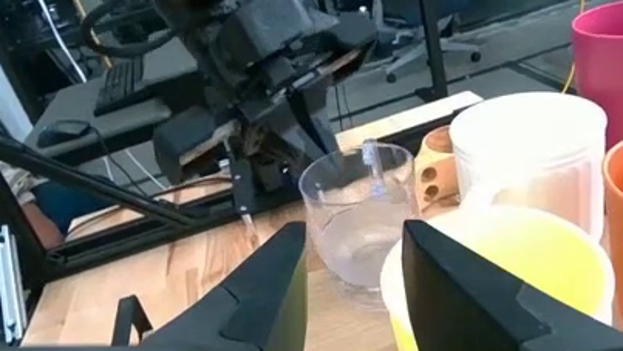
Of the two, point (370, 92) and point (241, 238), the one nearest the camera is point (241, 238).
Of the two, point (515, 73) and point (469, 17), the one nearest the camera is point (515, 73).
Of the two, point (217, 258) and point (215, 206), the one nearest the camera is point (217, 258).
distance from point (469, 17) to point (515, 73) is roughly 896 millimetres
